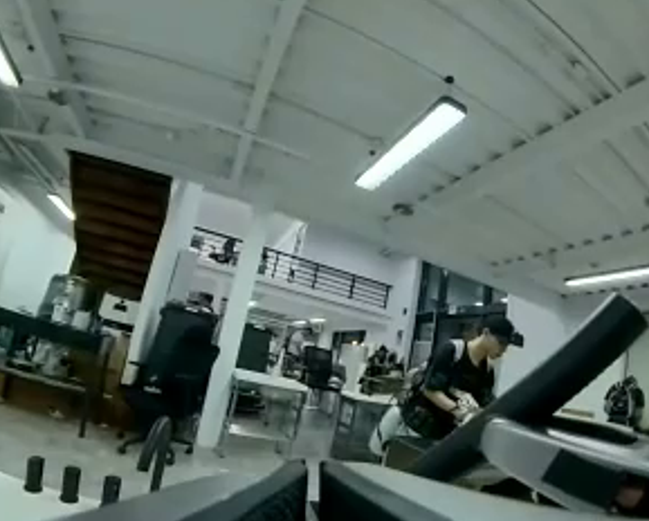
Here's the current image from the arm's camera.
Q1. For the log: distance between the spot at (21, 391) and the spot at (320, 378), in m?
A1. About 3.87 m apart.

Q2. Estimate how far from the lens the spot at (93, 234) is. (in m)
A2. 4.36 m from the camera.

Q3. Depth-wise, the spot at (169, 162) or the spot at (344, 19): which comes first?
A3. The spot at (344, 19) is closer.

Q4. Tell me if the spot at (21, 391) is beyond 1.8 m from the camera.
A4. yes

